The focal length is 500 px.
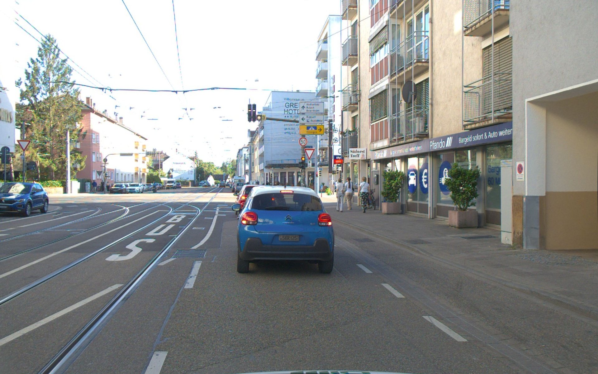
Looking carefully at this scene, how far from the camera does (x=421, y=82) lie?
67.7 ft

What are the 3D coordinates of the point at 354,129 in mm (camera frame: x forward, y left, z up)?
(31962, -3231, 3318)

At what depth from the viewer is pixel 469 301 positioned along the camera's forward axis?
22.4ft

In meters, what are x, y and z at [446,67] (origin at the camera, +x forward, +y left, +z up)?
(18.23, -5.18, 4.01)

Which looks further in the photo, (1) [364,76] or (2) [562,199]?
(1) [364,76]

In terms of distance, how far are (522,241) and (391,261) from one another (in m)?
3.13

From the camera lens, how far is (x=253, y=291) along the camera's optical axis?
7.48 metres

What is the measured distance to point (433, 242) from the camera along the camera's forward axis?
12.8 metres

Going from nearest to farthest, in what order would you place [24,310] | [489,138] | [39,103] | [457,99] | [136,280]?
1. [24,310]
2. [136,280]
3. [489,138]
4. [457,99]
5. [39,103]

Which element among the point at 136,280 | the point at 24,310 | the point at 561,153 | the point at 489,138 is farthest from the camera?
the point at 489,138

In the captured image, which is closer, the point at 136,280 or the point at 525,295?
the point at 525,295

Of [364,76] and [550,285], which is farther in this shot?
[364,76]

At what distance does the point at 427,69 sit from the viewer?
19.9 m

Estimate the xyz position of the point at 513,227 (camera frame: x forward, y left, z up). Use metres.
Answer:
(11.52, -4.80, -0.96)

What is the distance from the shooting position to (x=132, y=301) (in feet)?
21.5

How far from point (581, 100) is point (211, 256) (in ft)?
28.5

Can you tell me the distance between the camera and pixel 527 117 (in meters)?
10.9

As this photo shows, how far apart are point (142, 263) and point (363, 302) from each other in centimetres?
484

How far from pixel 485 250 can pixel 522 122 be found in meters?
2.82

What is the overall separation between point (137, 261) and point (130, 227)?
8000 millimetres

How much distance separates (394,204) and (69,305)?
686 inches

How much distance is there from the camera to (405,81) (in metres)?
22.4

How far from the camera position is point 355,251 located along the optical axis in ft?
39.4
